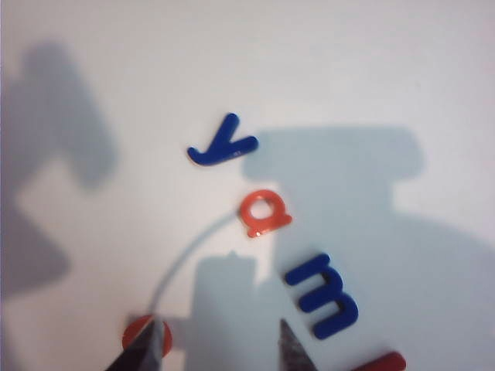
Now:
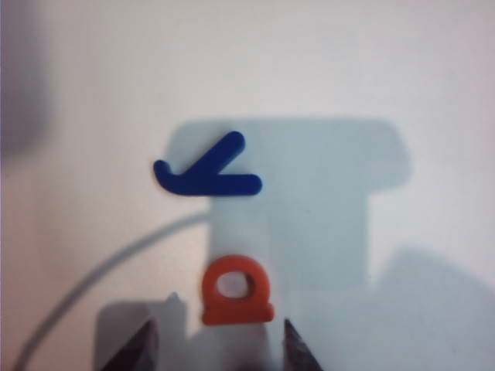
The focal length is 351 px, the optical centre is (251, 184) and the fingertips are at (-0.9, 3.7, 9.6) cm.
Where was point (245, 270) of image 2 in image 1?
[264, 197]
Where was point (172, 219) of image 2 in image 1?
[210, 182]
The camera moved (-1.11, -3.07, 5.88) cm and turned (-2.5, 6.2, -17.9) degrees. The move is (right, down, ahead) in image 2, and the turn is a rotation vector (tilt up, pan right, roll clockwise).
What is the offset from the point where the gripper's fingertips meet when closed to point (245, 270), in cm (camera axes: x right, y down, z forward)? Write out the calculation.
In image 1: (264, 197)
Lens distortion: small
Corrected for the turn = (264, 197) rotated by (2.5, -6.2, 17.9) degrees = (224, 179)
Parallax in y = 179 − 270 = -91 px
Pixels from centre = 179 − 184 = -5 px
Depth = (focal length × move down − pixels from centre × move ahead) / parallax = (351 × (-3.07) − (-5) × 5.88) / (-91) = (-1077.57 − (-29.4)) / (-91) = -1048.17 / (-91) = 11.5 cm
Right of the camera = (x − centre x) × depth / focal length = (245 − 251) × 11.5 / 351 = -0.2 cm
Down from the camera = (y − centre y) × depth / focal length = (270 − 184) × 11.5 / 351 = 2.8 cm
Offset = (right, down, depth) − fingertips = (-0.2, 2.8, 11.5) − (-0.9, 3.7, 9.6) = (0.7, -0.9, 1.9) cm
Would closing now pinch that exact spot? no
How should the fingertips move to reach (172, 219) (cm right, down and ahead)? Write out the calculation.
In image 1: (210, 182)
Lens distortion: small
Corrected for the turn = (210, 182) rotated by (2.5, -6.2, 17.9) degrees = (176, 148)
Parallax in y = 148 − 219 = -71 px
Pixels from centre = 148 − 184 = -36 px
Depth = (focal length × move down − pixels from centre × move ahead) / parallax = (351 × (-3.07) − (-36) × 5.88) / (-71) = (-1077.57 − (-211.68)) / (-71) = -865.89 / (-71) = 12.2 cm
Right of the camera = (x − centre x) × depth / focal length = (172 − 251) × 12.2 / 351 = -2.7 cm
Down from the camera = (y − centre y) × depth / focal length = (219 − 184) × 12.2 / 351 = 1.2 cm
Offset = (right, down, depth) − fingertips = (-2.7, 1.2, 12.2) − (-0.9, 3.7, 9.6) = (-1.8, -2.5, 2.6) cm
Would closing now pinch that exact spot? no
